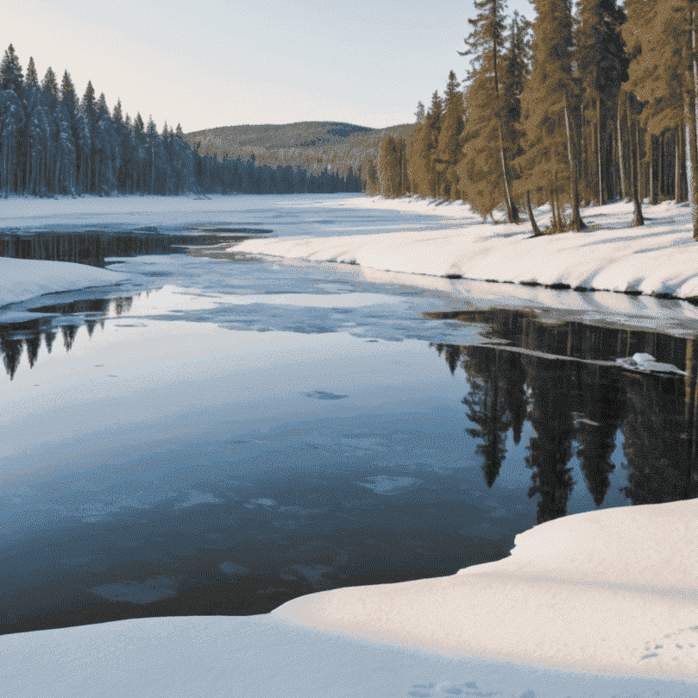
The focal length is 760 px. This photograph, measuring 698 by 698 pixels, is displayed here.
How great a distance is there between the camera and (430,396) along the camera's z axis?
1305cm

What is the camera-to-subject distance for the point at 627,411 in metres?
12.6

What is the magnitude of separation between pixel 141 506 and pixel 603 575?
4.41 metres

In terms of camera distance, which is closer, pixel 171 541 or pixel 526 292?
pixel 171 541

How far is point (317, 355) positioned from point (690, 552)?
10353 mm

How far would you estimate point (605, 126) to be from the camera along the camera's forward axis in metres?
54.1

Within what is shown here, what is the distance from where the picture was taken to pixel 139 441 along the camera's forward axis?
1014cm

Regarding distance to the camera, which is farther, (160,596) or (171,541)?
(171,541)

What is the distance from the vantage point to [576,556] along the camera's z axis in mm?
6708

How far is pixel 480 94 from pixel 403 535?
41.5 m

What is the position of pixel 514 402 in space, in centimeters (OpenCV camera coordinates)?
(260, 81, 1284)

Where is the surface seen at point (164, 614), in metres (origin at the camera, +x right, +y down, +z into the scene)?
(-1.40, 1.97, 5.77)

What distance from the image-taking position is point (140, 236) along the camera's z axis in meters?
53.0

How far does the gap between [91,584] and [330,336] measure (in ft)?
41.5

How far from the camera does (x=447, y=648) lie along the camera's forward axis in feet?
15.4

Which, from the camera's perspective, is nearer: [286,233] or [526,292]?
[526,292]

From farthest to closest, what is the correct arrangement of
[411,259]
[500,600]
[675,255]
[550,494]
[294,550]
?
[411,259] > [675,255] > [550,494] > [294,550] > [500,600]

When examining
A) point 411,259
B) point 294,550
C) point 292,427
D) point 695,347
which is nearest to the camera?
point 294,550

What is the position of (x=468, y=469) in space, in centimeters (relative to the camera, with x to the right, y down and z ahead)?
(138, 141, 957)

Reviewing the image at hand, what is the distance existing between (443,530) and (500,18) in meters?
43.1

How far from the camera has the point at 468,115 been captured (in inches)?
1908

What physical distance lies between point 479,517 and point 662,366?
9239 millimetres

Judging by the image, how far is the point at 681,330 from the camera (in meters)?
19.9
